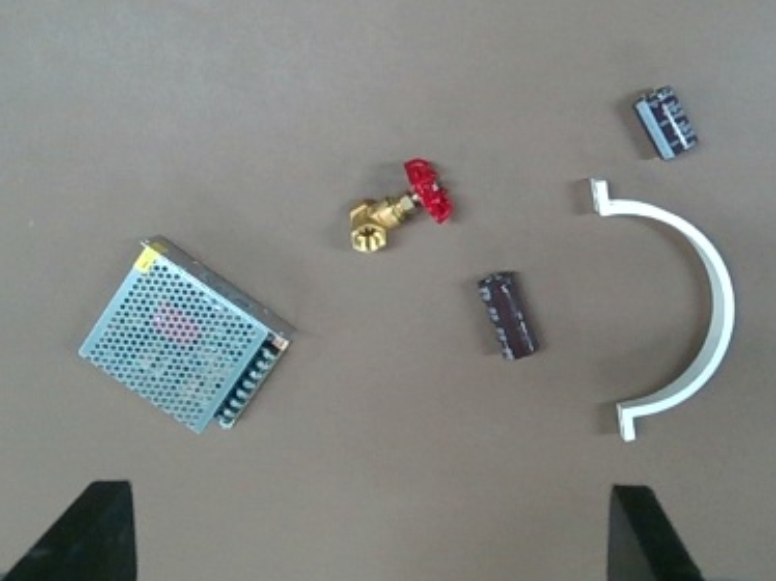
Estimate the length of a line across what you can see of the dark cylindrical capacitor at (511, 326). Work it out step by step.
Physical size ≈ 6.8 cm
Edge pixels: (494, 273), (521, 357)
Apparent size = √((521 - 494)² + (357 - 273)²) = 88 px
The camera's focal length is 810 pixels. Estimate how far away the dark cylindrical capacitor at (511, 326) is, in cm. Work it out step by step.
Distance = focal length · physical size / apparent size = 810 · 6.8 / 88 = 62.6 cm
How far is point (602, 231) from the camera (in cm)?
61.2
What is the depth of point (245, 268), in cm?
62.2
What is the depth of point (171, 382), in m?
0.608
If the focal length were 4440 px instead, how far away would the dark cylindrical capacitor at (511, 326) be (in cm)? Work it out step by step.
Distance = focal length · physical size / apparent size = 4440 · 6.8 / 88 = 343.1 cm
